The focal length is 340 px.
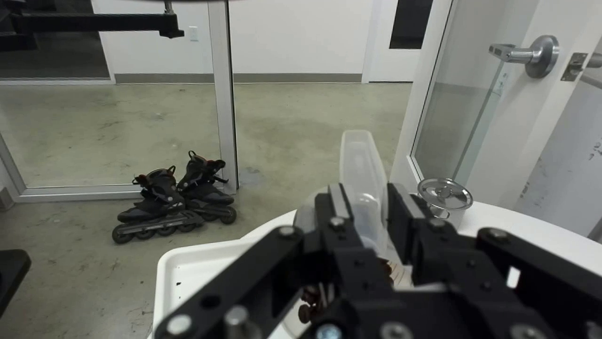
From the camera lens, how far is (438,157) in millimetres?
1543

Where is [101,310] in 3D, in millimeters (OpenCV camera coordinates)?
(-735, 520, 1276)

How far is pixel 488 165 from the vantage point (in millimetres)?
943

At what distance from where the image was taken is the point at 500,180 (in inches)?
35.19

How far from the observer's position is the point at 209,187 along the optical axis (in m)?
1.678

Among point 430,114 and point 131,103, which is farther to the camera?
point 131,103

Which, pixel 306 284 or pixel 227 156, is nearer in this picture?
pixel 306 284

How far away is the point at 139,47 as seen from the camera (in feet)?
9.275

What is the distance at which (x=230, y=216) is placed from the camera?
1.599m

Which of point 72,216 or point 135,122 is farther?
point 135,122

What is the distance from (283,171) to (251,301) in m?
1.955

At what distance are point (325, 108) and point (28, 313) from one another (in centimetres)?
226.4

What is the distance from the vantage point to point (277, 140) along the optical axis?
237.6cm

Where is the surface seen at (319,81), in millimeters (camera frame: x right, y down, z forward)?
(190, -871, 3393)

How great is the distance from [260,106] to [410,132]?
1457 mm

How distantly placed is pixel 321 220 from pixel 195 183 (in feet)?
5.363

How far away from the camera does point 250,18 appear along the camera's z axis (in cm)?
297.1
